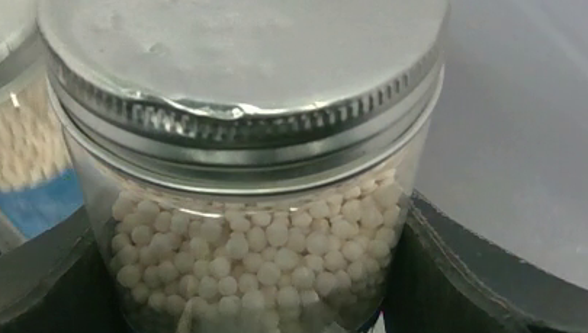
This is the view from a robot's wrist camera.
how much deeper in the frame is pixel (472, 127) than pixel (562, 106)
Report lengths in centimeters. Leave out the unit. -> 4.7
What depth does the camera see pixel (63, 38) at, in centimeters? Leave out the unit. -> 7.6
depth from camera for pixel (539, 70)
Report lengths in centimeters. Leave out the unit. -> 21.9
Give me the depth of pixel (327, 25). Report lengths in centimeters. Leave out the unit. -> 7.8
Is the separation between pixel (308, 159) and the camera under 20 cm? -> Yes
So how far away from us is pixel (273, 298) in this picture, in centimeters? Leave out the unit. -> 9.6
